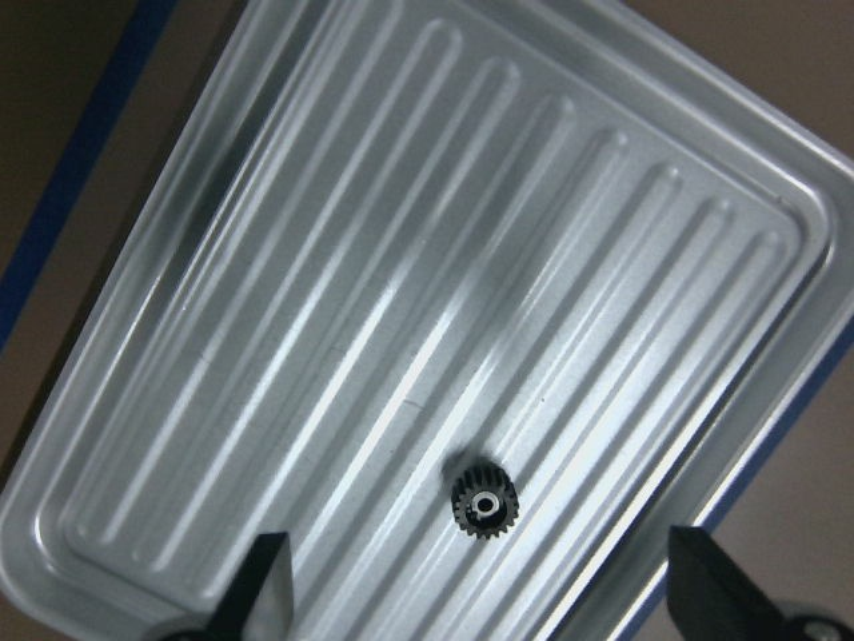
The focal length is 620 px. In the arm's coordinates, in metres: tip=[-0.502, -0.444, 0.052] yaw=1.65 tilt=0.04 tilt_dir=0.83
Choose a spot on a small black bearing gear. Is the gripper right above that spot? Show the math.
Small black bearing gear: at (485, 501)
Spot straight below the gripper: (462, 476)
Offset right in the image ≈ 0.007 m
Offset up in the image ≈ -0.009 m
Image right, in the arm's axes = (cos(yaw), sin(yaw)) = (cos(1.65), sin(1.65)) = (-0.079, 0.997)
Image up, in the arm's axes = (-sin(yaw), cos(yaw)) = (-0.997, -0.079)
Move = offset right × image right + offset up × image up = 0.007 × (-0.079, 0.997) + (-0.009) × (-0.997, -0.079) = (0.008, 0.008) m
Target = tip + move = (-0.502, -0.444) + (0.008, 0.008) = (-0.494, -0.436) m
Length of the move = √(0.008² + 0.008²) = 0.011 m
Lined up (within 0.02 m)? 0.011 < 0.02, so yes
